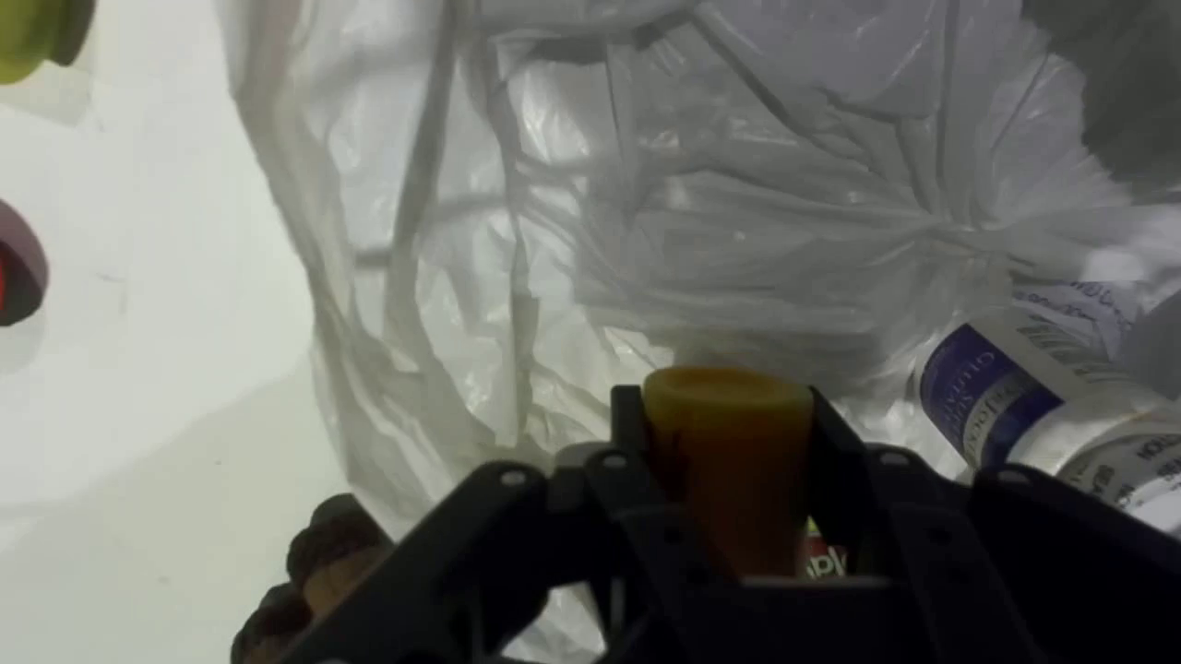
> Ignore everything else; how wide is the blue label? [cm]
2.9 centimeters
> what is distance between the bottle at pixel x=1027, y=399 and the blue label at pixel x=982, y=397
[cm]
1.3 centimeters
